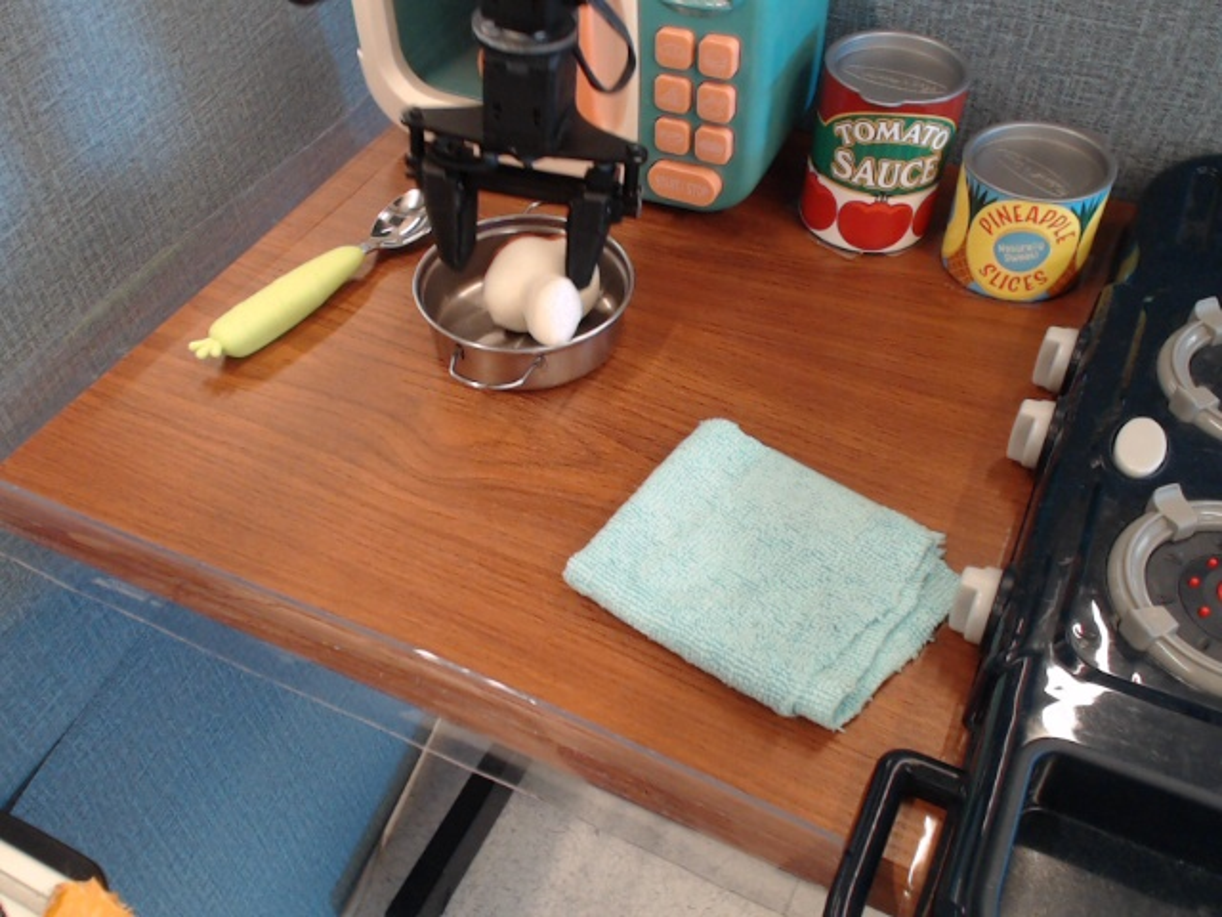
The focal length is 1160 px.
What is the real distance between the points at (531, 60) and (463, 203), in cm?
8.9
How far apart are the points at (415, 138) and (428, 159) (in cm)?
1.1
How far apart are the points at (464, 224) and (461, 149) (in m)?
0.032
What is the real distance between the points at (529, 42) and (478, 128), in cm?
5.2
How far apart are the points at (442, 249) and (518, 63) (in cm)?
9.5
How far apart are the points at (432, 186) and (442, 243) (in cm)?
2.8
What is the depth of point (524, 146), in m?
0.469
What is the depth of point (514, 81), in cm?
45.1
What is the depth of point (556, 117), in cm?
46.8
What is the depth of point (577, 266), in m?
0.499
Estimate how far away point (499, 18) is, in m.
0.436
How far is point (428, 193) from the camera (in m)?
0.489
